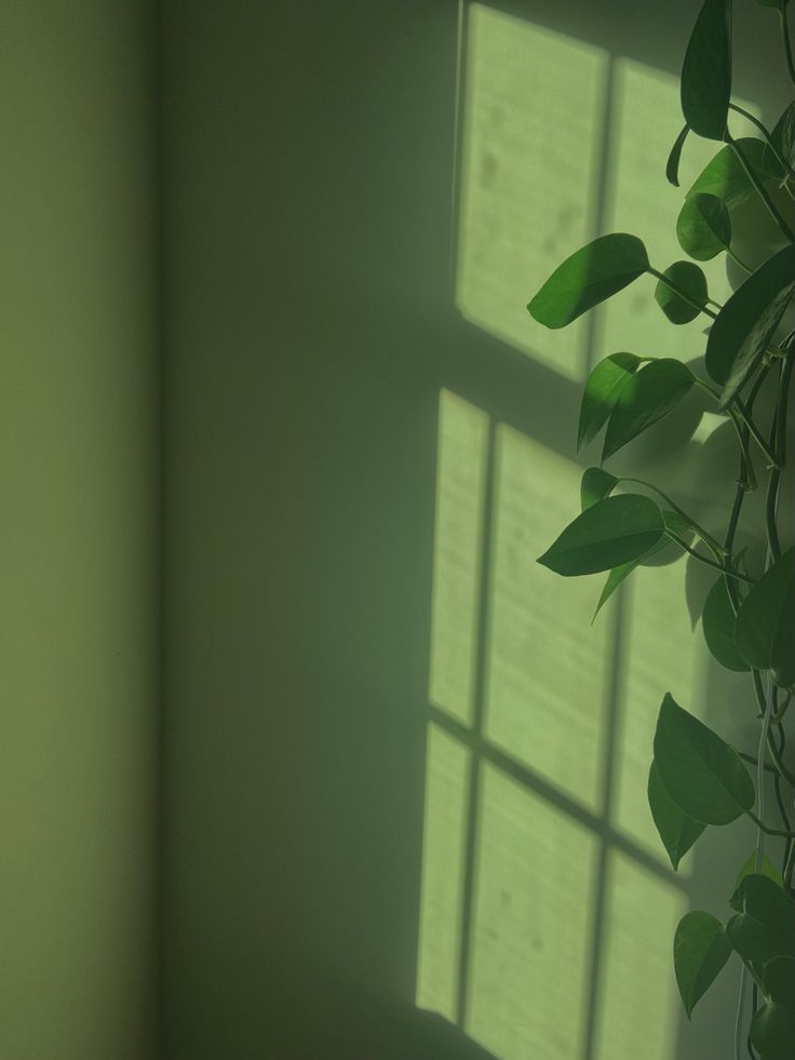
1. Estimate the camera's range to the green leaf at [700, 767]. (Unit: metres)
The depth is 1.096 m.
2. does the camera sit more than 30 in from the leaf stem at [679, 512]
yes
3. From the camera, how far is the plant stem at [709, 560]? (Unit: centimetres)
The depth is 116.3 cm.
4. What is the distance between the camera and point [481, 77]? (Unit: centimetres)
Approximately 126.8 cm.
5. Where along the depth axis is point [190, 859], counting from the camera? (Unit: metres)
Maybe 1.465 m.
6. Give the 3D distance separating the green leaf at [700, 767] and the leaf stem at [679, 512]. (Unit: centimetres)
Straight line: 17.5 cm.
